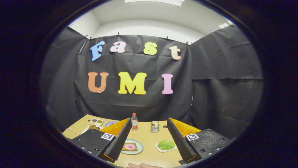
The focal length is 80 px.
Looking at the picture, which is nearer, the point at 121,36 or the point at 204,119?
the point at 204,119

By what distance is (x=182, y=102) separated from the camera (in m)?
1.006

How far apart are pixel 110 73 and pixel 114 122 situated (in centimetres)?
67.1

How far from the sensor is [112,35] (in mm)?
819

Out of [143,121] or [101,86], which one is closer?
[101,86]

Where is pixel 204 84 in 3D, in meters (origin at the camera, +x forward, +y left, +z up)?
(0.801, -0.693, 0.012)

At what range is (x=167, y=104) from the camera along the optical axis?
100.2 centimetres

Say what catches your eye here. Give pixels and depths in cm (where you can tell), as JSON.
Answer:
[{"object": "white cable", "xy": [74, 131]}, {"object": "blue plate", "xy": [109, 123]}, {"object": "pale green plate", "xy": [139, 148]}, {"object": "red cap", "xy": [133, 114], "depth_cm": 58.7}, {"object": "small metal toaster", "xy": [155, 126], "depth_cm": 60.5}, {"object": "wooden table", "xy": [149, 137], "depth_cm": 49.8}]

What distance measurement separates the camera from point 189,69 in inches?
39.72

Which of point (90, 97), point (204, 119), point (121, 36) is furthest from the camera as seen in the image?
point (121, 36)

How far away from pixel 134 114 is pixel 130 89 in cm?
41.0

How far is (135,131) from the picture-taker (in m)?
0.583

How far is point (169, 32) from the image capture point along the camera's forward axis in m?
0.960

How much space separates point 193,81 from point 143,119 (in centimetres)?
97.0

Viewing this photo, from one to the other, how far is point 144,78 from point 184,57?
0.725 m

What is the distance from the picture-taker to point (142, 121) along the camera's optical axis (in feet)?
3.035

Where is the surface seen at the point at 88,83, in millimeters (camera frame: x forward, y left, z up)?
(770, 864, 28)

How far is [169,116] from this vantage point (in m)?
1.012
